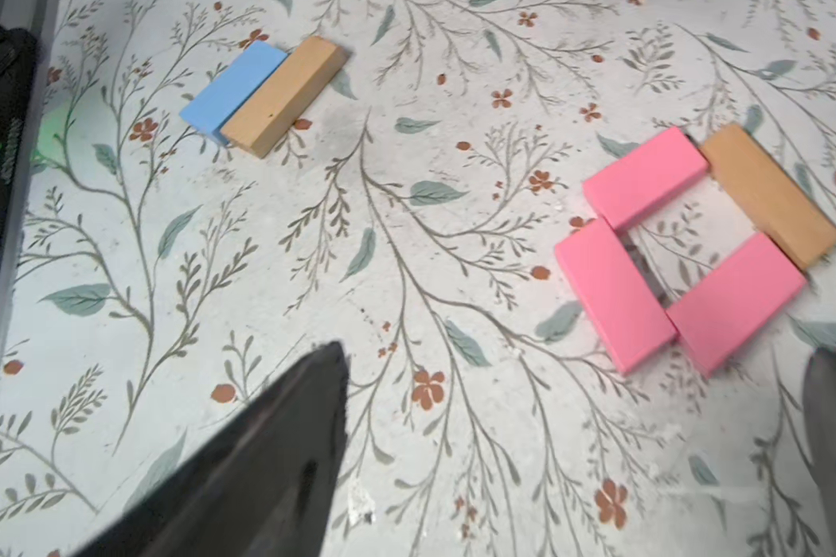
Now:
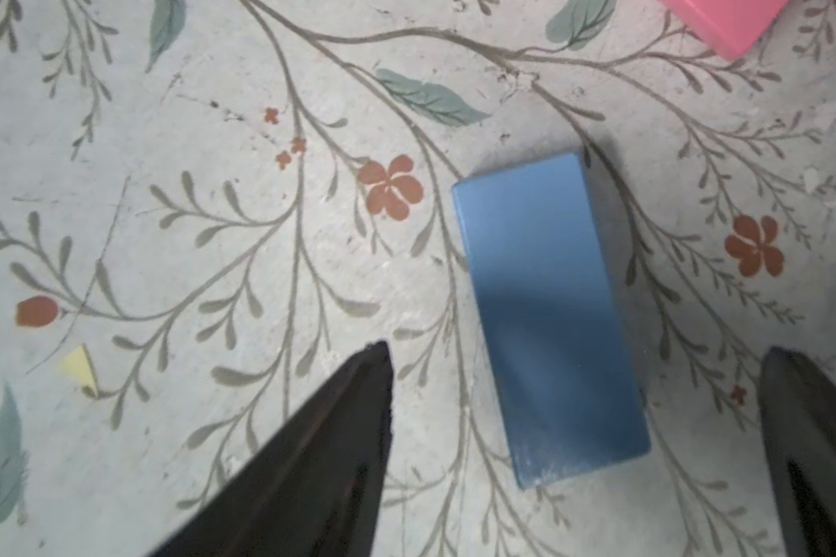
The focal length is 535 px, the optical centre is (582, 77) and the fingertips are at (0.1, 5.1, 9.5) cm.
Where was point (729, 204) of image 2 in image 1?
[603, 469]
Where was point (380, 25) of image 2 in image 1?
[457, 297]
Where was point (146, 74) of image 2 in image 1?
[338, 283]
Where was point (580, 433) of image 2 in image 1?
out of view
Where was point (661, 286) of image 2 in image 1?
[551, 509]
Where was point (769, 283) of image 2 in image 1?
[614, 533]
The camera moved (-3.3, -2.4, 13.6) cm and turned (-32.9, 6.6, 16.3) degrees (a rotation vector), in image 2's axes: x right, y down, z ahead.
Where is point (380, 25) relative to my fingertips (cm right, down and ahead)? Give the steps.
Match in image 1: (457, 297)
Lens distortion: small, but non-square pixels can throw off triangulation
Estimated depth ≈ 13.2 cm
Right of the camera = (x - centre x) * depth / focal length = (380 - 582) * 13.2 / 535 = -5.0 cm
Down from the camera = (y - centre y) * depth / focal length = (25 - 77) * 13.2 / 535 = -1.3 cm
Offset = (right, down, depth) - fingertips = (-5.0, -1.3, 13.2) - (0.1, 5.1, 9.5) = (-5.1, -6.4, 3.7) cm
Between the fingers? no
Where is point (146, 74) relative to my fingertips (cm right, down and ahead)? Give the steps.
Match in image 1: (338, 283)
Lens distortion: small, but non-square pixels can throw off triangulation
Estimated depth ≈ 13.4 cm
Right of the camera = (x - centre x) * depth / focal length = (146 - 582) * 13.4 / 535 = -10.9 cm
Down from the camera = (y - centre y) * depth / focal length = (74 - 77) * 13.4 / 535 = -0.1 cm
Offset = (right, down, depth) - fingertips = (-10.9, -0.1, 13.4) - (0.1, 5.1, 9.5) = (-11.0, -5.2, 3.9) cm
Between the fingers? no
